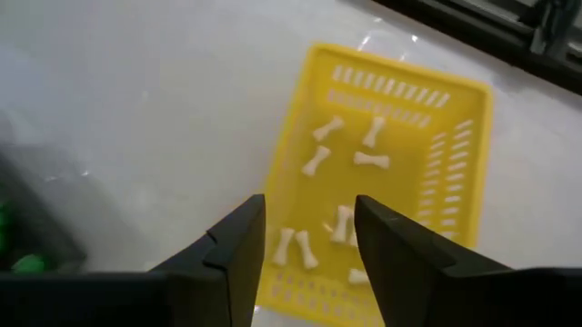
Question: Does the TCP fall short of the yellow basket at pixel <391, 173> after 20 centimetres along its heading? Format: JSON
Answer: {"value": false}

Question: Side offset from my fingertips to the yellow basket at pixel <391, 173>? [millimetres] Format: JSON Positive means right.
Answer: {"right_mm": 63}

